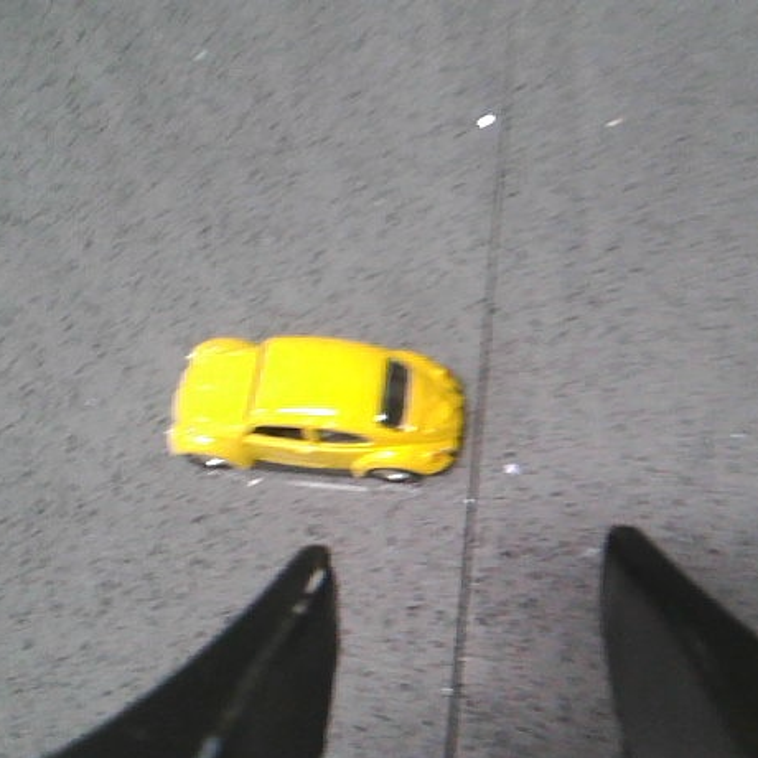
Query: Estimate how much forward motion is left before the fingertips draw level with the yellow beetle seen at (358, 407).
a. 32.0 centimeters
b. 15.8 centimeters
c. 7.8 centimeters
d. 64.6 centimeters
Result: b
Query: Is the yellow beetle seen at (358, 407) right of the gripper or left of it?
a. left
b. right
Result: a
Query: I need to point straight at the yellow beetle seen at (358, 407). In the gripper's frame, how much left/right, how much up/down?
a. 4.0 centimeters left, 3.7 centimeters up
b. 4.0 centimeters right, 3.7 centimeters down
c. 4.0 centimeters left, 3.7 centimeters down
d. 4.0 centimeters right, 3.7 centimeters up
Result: c
